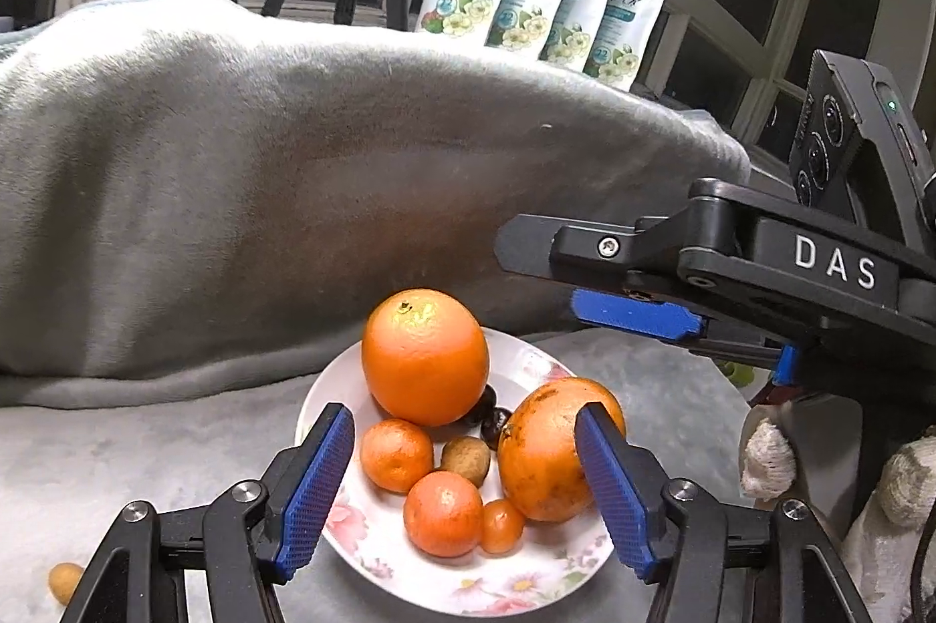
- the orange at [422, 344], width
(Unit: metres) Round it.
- 0.06 meters
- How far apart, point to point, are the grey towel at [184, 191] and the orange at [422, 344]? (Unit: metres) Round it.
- 0.13 meters
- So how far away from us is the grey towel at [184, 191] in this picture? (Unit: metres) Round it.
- 0.14 meters
